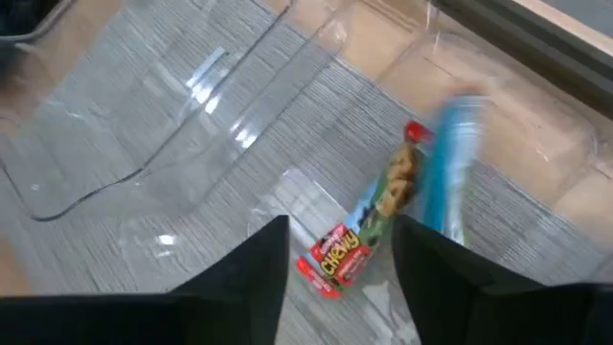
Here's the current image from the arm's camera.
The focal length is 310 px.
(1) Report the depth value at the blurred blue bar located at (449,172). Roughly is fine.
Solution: Approx. 8 inches.
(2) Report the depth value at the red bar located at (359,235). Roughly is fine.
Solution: Approx. 8 inches.
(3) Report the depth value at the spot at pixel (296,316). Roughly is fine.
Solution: Approx. 9 inches.
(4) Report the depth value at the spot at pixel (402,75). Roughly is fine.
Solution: Approx. 10 inches.
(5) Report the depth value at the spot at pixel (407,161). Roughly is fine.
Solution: Approx. 8 inches.
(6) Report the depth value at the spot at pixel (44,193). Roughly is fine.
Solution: Approx. 14 inches.
